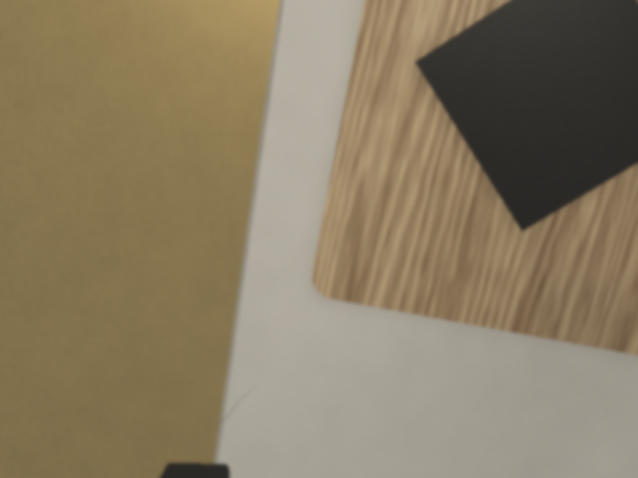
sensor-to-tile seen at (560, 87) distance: 33.9 centimetres
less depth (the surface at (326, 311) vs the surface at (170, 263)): The surface at (326, 311)
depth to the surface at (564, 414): 39.6 centimetres
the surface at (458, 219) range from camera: 36.4 centimetres
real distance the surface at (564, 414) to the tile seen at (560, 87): 16.1 centimetres
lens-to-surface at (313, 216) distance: 36.9 centimetres
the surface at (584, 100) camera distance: 34.0 centimetres
